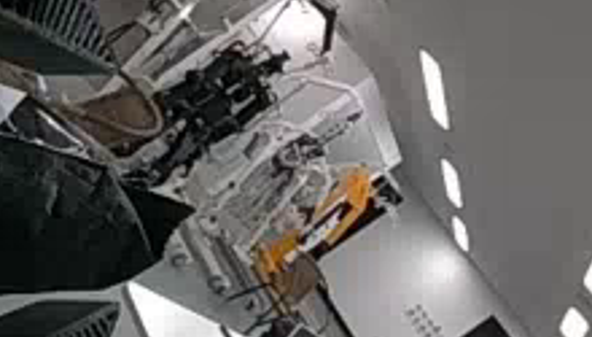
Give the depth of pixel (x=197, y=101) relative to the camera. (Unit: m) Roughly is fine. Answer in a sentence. Pixel (x=197, y=101) lies at roughly 3.2 metres from the camera.
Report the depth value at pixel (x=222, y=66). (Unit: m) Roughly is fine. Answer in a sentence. The camera's distance to pixel (x=222, y=66) comes out to 3.3 metres.
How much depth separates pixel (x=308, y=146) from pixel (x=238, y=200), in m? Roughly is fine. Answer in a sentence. With pixel (x=308, y=146) set to zero depth, pixel (x=238, y=200) sits at 1.0 metres.
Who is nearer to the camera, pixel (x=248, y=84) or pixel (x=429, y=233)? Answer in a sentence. Looking at pixel (x=248, y=84) and pixel (x=429, y=233), the camera sits closer to pixel (x=248, y=84).
